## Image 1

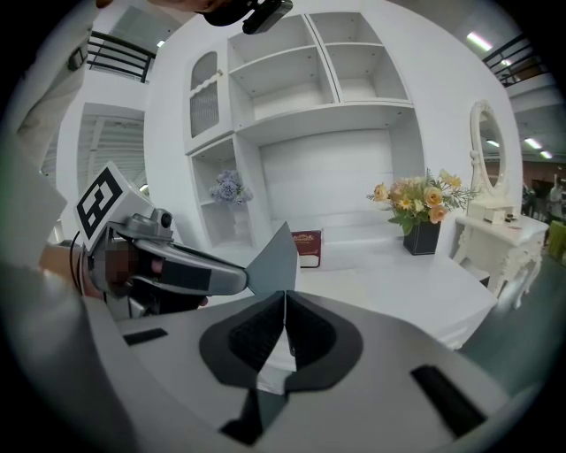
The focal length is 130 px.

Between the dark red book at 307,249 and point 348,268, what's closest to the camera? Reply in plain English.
Point 348,268 is closer to the camera.
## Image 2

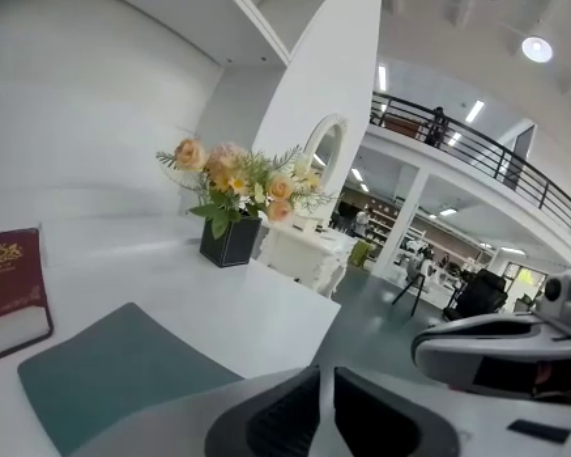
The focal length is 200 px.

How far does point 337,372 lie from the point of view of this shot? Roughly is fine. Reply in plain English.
The camera is 8 centimetres from point 337,372.
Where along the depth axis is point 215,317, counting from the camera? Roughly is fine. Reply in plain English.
Somewhere near 28 centimetres.
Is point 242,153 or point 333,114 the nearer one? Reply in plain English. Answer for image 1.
The closer one is point 333,114.
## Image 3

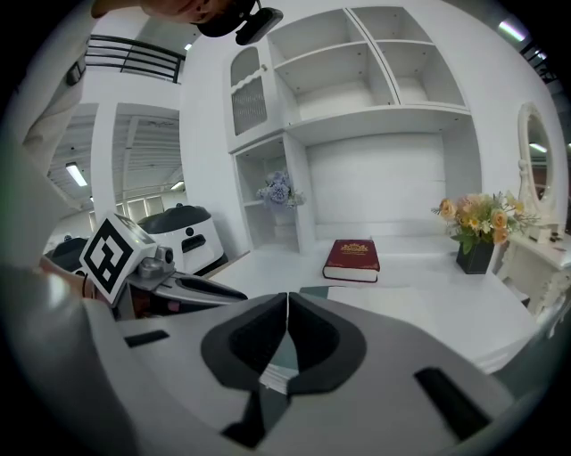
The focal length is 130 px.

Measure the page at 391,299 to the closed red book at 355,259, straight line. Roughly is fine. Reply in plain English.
Best guess: 16 centimetres.
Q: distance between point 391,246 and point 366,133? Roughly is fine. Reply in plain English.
Straight line: 52 centimetres.
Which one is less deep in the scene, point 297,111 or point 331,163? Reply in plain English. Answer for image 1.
It's point 297,111.
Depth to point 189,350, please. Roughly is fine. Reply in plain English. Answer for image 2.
Around 20 centimetres.
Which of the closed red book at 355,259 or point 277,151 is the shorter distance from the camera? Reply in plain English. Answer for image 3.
Looks like the closed red book at 355,259.
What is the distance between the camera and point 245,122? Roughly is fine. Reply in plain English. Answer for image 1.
53 centimetres, roughly.
